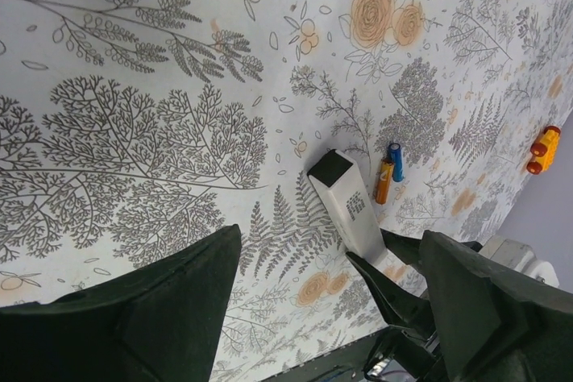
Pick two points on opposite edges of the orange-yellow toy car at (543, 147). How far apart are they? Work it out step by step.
Physical size ≈ 10.4 cm
Edges: (536, 174), (550, 125)
Size in pixels = √((550 − 536)² + (174 − 125)²) = 51 px
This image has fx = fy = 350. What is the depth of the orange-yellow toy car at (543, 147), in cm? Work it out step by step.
Depth = focal length × physical size ÷ size in pixels = 350 × 10.4 ÷ 51 = 71.4 cm
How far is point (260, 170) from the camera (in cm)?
21.3
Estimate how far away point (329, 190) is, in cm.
24.1
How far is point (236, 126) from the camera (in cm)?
18.6
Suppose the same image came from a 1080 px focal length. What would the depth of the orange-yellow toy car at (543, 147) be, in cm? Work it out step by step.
Depth = focal length × physical size ÷ size in pixels = 1080 × 10.4 ÷ 51 = 220.2 cm
